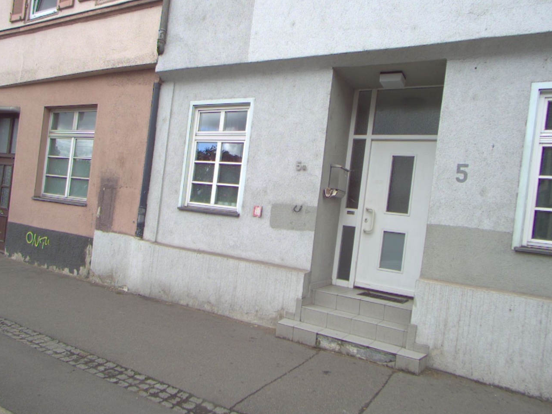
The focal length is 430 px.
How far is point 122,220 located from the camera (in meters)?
7.23

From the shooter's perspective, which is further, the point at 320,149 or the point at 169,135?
the point at 169,135

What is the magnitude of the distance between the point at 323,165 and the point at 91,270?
15.0ft

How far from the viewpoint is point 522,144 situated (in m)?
4.73

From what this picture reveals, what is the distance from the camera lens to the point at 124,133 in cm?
733

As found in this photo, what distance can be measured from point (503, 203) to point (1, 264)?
8508 mm

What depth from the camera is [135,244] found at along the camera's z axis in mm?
6985

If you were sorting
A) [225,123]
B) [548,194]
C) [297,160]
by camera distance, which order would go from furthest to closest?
[225,123]
[297,160]
[548,194]

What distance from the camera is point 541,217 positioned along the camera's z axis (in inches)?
184

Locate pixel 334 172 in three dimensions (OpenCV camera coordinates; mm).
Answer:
(790, -446, 5921)

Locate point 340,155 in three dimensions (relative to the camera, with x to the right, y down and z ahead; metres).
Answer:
(0.91, -0.70, 6.22)

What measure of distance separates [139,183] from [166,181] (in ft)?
1.67

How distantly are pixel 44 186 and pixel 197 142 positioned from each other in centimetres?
392

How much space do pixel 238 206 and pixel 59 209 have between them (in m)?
3.98

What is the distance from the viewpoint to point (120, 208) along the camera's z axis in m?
7.28

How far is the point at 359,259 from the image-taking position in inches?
249

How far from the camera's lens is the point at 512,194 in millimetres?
4738

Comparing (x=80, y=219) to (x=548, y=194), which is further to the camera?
(x=80, y=219)

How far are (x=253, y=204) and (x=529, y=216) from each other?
333cm

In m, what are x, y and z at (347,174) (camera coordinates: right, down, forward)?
(1.01, -0.44, 6.25)

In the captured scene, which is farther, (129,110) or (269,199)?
(129,110)

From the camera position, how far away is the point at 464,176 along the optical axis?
495 centimetres

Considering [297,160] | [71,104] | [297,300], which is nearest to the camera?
[297,300]
